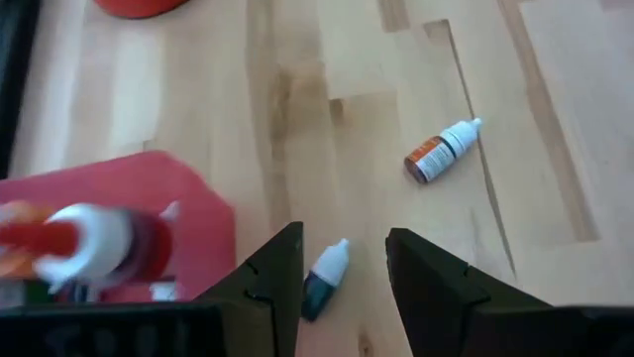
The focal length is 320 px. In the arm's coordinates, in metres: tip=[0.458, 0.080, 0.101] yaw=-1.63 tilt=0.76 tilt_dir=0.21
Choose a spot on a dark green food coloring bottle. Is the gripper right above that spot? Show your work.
Dark green food coloring bottle: at (324, 280)
Going straight down, the gripper lands at: (373, 266)
Offset right in the picture ≈ -0.027 m
Offset up in the picture ≈ -0.008 m
Picture right, in the arm's axes = (cos(yaw), sin(yaw)) = (cos(-1.63), sin(-1.63)) = (-0.059, -0.998)
Picture up, in the arm's axes = (-sin(yaw), cos(yaw)) = (0.998, -0.059)
Move = offset right × picture right + offset up × picture up = -0.027 × (-0.059, -0.998) + (-0.008) × (0.998, -0.059) = (-0.006, 0.027) m
New position = tip + move = (0.458, 0.080) + (-0.006, 0.027) = (0.452, 0.107) m
Distance to move = √((-0.006)² + 0.027²) = 0.028 m
Lined up (within 0.02 m)? 0.028 ≥ 0.02, so no
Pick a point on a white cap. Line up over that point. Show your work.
White cap: at (459, 136)
Going straight down, the gripper lands at: (373, 266)
Offset right in the picture ≈ 0.053 m
Offset up in the picture ≈ 0.066 m
Picture right, in the arm's axes = (cos(yaw), sin(yaw)) = (cos(-1.63), sin(-1.63)) = (-0.059, -0.998)
Picture up, in the arm's axes = (-sin(yaw), cos(yaw)) = (0.998, -0.059)
Move = offset right × picture right + offset up × picture up = 0.053 × (-0.059, -0.998) + 0.066 × (0.998, -0.059) = (0.063, -0.057) m
New position = tip + move = (0.458, 0.080) + (0.063, -0.057) = (0.521, 0.023) m
Distance to move = √(0.063² + (-0.057)²) = 0.085 m
Lined up to begin with (within 0.02 m)? 0.085 ≥ 0.02, so no
